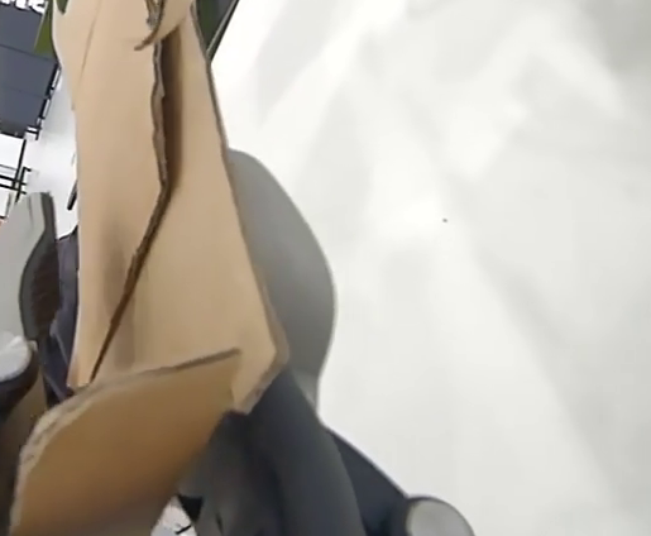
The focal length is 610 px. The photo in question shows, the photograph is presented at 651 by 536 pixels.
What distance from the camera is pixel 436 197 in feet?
1.065

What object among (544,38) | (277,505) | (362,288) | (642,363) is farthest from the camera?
(362,288)

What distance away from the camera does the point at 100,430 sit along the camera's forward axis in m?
0.074

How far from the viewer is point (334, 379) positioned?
1.241 feet

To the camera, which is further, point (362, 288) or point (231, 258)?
point (362, 288)

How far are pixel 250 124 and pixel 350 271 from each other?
205 millimetres

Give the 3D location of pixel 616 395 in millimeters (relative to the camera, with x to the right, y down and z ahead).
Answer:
(94, 41, 237)

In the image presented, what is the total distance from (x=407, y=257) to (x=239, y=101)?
0.285 m

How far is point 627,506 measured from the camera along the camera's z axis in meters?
0.227

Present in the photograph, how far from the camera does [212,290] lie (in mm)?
92

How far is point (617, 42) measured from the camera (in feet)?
0.826

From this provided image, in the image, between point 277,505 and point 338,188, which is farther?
point 338,188

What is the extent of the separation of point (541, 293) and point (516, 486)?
0.243 feet

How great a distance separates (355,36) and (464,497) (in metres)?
0.277

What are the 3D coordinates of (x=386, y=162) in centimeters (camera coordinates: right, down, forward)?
(3.3, -6.2, 36.2)

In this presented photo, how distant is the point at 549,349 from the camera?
0.261m

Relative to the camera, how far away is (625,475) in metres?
0.230

